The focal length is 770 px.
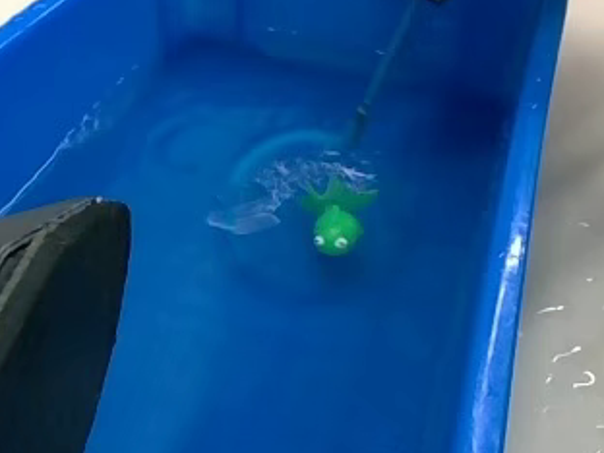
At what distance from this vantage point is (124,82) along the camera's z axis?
34.5cm

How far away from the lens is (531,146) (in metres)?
0.242

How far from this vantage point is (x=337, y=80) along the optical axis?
378 millimetres

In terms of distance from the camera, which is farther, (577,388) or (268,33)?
(268,33)

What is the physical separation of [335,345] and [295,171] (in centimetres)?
9.3

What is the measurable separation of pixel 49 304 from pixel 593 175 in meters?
0.336

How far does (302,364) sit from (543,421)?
83 millimetres

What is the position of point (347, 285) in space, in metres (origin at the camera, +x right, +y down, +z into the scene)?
(0.016, 0.021, 0.282)

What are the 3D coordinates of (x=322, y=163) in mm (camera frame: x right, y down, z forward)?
(8, -28, 332)

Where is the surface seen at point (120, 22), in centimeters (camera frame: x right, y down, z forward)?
(-7.9, -8.9, 33.1)

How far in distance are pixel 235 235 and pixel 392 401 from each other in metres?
0.092

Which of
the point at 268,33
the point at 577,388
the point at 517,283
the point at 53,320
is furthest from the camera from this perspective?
the point at 268,33

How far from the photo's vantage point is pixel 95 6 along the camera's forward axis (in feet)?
1.027

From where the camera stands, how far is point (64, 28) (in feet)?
0.973

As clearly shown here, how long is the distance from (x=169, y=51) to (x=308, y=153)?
93 millimetres

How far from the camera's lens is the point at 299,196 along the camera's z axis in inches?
12.40

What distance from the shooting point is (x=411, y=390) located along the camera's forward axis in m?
0.251

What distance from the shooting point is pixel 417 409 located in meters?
0.246

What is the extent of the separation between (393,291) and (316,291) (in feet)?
0.093

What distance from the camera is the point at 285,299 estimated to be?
0.278m

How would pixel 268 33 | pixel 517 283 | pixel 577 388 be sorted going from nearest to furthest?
1. pixel 517 283
2. pixel 577 388
3. pixel 268 33

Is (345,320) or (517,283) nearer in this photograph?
(517,283)

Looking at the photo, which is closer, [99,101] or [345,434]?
[345,434]
